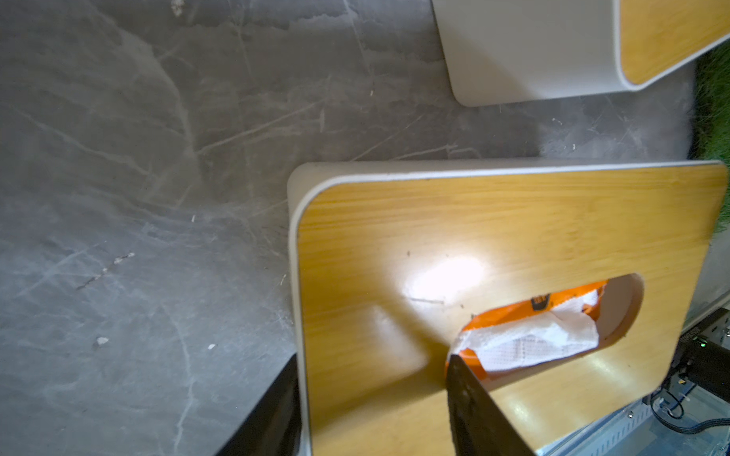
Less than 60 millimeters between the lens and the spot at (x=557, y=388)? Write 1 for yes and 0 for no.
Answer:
0
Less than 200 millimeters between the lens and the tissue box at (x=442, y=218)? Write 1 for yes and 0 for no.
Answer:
1
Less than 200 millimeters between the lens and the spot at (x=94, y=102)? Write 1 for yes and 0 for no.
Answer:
1
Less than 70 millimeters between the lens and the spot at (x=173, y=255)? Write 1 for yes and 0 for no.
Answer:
0
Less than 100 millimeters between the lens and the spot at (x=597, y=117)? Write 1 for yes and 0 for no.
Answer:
0
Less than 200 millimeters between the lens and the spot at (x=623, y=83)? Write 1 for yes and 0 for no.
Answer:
1
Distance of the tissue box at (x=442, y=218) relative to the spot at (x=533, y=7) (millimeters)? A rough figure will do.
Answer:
92 millimeters
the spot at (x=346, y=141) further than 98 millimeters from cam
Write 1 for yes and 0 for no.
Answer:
1
